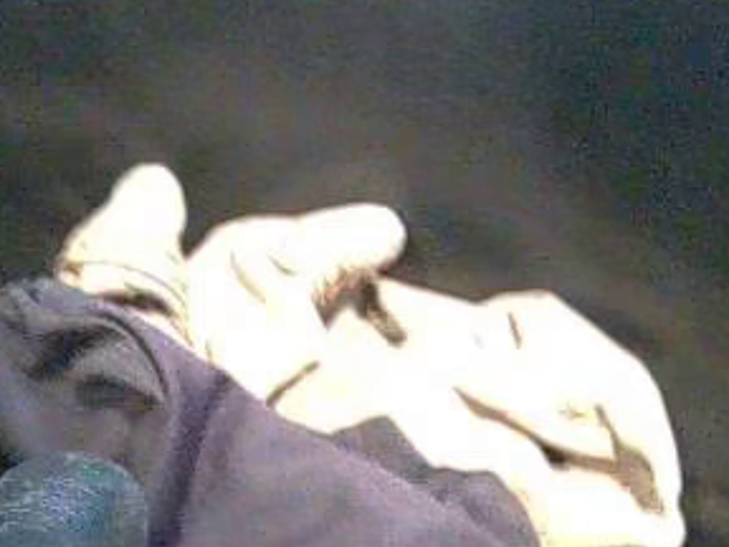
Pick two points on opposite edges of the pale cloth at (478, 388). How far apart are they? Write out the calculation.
Physical size: about 18.0 cm
Edges: (116, 188), (676, 498)
Size in pixels = sqrt((676 - 116)^2 + (498 - 188)^2) = 640 px
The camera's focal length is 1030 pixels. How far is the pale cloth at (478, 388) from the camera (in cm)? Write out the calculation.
Depth = focal length * physical size / size in pixels = 1030 * 18.0 / 640 = 29.0 cm
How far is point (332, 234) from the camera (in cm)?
31.8
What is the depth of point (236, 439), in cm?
23.4
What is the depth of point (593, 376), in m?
0.293
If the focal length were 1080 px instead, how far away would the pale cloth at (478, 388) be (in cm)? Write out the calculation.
Depth = focal length * physical size / size in pixels = 1080 * 18.0 / 640 = 30.4 cm
